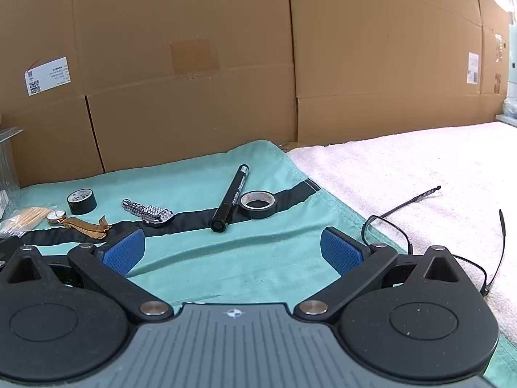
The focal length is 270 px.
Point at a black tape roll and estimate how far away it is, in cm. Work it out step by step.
Location: (258, 204)
Edge pixels: (238, 204), (276, 204)
Apparent size = 276 - 238 = 38 px
Physical size ≈ 3.9 cm
Depth = focal length · physical size / apparent size = 270 · 3.9 / 38 = 27.7 cm
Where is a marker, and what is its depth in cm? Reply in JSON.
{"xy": [217, 224], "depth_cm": 25.9}
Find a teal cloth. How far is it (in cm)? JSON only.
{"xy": [270, 260], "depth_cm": 21.2}
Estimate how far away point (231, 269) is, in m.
0.21
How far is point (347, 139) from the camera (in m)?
0.49
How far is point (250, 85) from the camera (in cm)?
41.7
